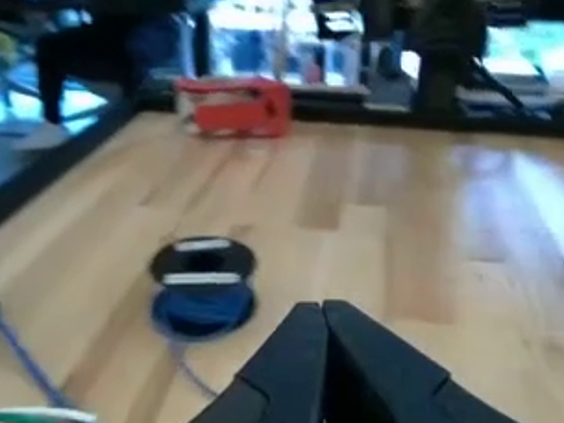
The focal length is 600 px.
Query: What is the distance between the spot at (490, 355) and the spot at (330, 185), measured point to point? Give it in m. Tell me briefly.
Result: 0.255 m
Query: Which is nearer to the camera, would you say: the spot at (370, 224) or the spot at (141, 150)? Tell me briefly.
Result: I'd say the spot at (370, 224).
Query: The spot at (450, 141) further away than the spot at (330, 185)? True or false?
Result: True
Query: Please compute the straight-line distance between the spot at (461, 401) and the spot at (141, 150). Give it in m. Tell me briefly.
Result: Around 0.620 m.
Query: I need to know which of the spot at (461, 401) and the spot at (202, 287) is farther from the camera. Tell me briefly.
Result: I think the spot at (202, 287).
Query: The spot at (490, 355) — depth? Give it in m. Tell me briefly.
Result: About 0.354 m.
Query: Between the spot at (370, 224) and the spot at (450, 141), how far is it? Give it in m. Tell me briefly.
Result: approx 0.237 m
